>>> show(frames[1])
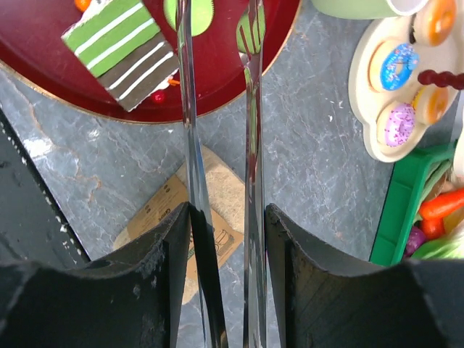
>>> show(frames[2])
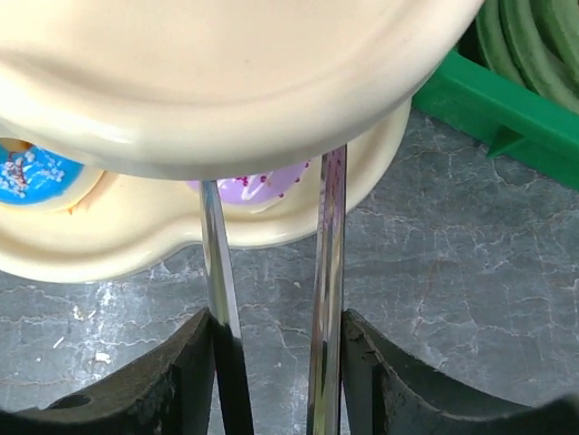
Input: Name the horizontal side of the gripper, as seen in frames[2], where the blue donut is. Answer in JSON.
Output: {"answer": "left"}
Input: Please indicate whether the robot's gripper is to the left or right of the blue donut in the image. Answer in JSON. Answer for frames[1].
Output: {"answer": "left"}
